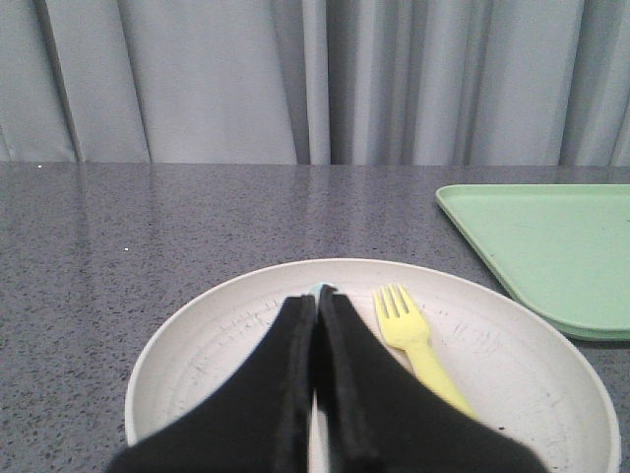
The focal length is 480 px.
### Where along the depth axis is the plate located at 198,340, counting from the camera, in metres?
0.254

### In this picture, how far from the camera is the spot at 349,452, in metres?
0.061

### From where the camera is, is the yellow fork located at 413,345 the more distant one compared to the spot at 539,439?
Yep.

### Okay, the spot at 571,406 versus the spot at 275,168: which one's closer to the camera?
spot at 571,406

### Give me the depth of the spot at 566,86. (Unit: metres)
0.617

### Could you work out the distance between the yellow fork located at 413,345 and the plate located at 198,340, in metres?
0.114

